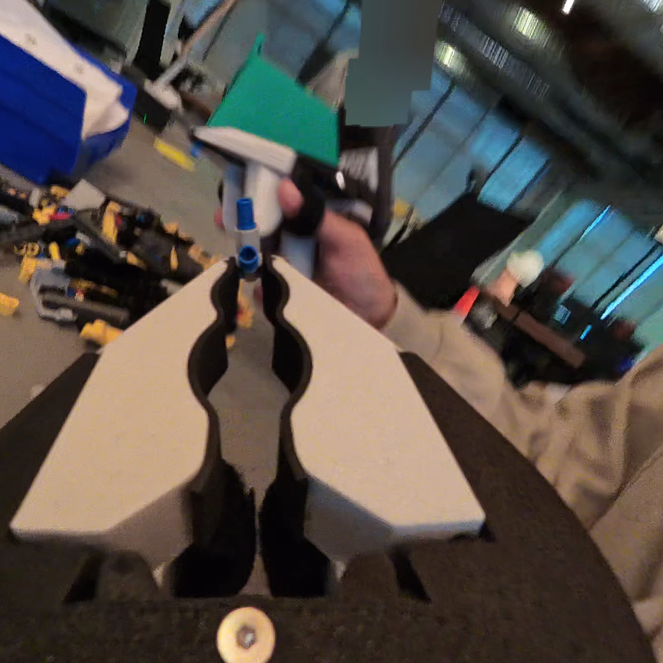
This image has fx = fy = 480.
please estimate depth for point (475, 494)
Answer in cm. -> 7.4 cm.
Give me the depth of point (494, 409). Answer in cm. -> 40.5 cm, roughly.
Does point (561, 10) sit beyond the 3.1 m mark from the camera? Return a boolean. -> true
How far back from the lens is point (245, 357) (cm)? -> I'd say 40.4 cm.
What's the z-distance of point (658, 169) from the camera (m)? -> About 5.439 m.
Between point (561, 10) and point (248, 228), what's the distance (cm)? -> About 558.5 cm.
